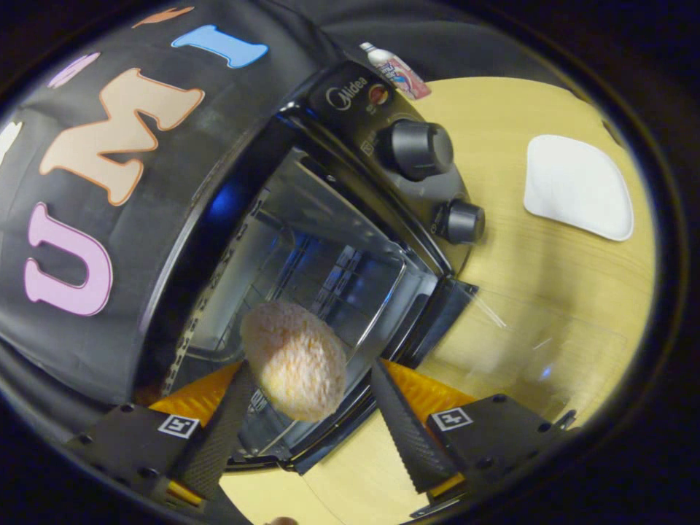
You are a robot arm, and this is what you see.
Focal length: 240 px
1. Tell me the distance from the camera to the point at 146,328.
approximately 5.9 cm
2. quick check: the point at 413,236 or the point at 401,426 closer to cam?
the point at 401,426
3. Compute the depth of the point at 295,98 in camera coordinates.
approximately 6.7 cm
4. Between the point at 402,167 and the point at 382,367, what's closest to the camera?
the point at 402,167
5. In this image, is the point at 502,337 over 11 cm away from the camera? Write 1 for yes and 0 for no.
1
